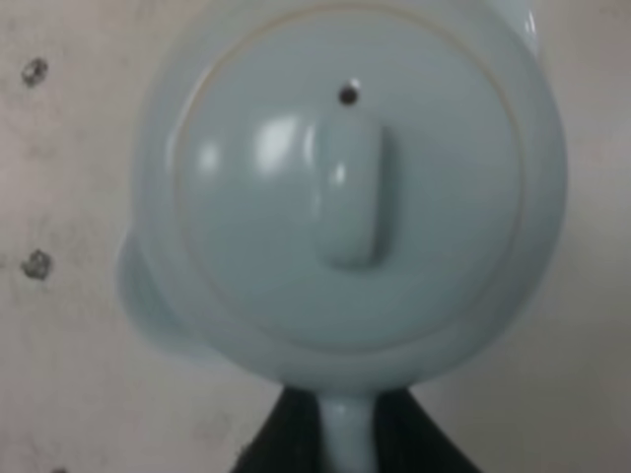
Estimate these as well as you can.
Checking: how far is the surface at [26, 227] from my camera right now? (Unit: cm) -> Roughly 22.0 centimeters from the viewpoint.
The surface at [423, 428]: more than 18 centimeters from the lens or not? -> Nope.
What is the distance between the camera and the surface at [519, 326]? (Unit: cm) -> It's roughly 25.4 centimeters from the lens.
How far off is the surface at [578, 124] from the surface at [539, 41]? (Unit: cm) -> About 3.9 centimeters, straight-line.
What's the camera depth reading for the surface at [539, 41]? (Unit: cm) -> Approximately 25.0 centimeters.
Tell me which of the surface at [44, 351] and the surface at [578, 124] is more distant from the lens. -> Looks like the surface at [578, 124].
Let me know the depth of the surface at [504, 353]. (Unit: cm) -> Approximately 25.4 centimeters.
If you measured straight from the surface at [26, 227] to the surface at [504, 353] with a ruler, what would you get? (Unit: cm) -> About 19.6 centimeters, straight-line.
